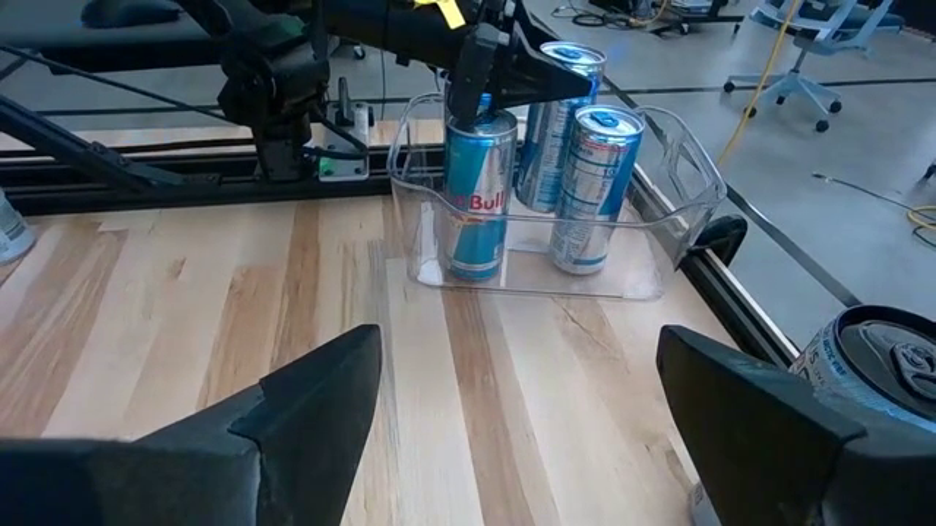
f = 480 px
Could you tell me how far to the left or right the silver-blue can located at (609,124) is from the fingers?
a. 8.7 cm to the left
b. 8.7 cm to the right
b
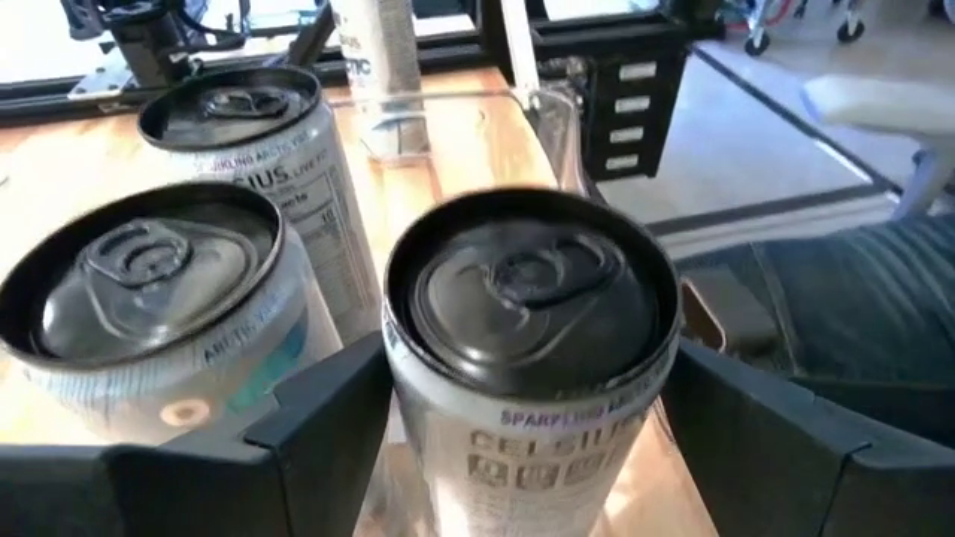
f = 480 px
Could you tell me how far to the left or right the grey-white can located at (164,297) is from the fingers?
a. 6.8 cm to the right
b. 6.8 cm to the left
b
